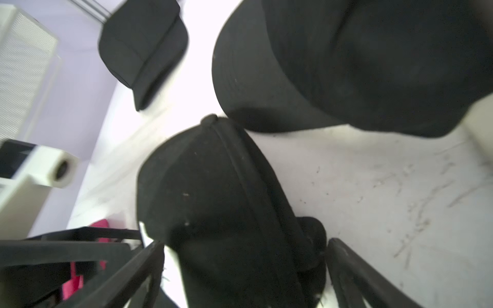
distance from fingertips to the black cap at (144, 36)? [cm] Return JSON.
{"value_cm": 37.7}

